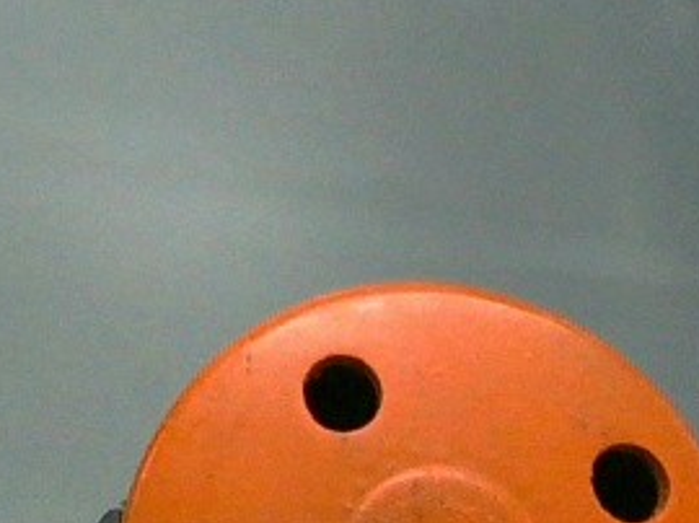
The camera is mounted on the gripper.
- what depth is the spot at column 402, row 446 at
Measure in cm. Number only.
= 7
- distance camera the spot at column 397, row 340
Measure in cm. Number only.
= 8
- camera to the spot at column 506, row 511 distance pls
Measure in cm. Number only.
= 7
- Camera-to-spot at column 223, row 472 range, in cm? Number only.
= 7
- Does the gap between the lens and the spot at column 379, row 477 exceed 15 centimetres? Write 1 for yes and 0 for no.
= 0
